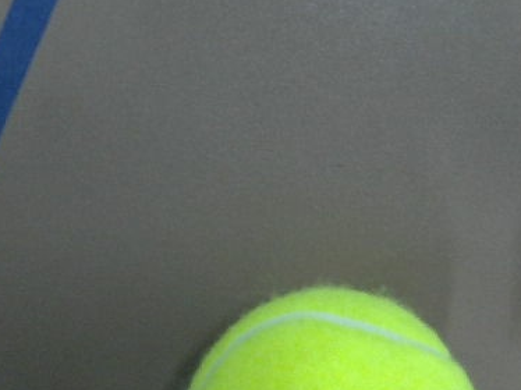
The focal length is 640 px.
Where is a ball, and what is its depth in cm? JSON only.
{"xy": [332, 372], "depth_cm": 12.7}
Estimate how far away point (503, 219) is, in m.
0.183
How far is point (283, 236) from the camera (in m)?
0.176
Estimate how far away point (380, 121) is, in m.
0.178
